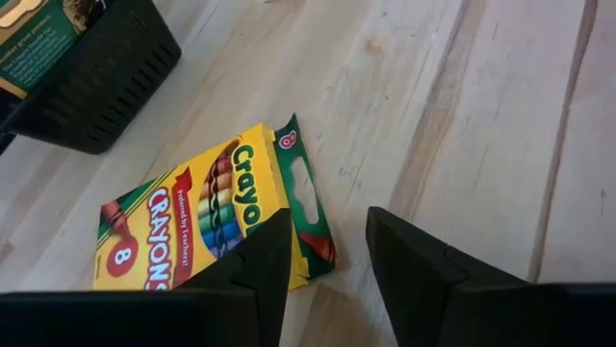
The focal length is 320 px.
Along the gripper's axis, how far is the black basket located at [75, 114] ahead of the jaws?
7.5 cm
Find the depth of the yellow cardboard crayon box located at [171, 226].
13.4 cm
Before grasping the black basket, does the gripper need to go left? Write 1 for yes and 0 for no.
1
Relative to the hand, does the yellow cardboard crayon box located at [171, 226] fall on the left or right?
left
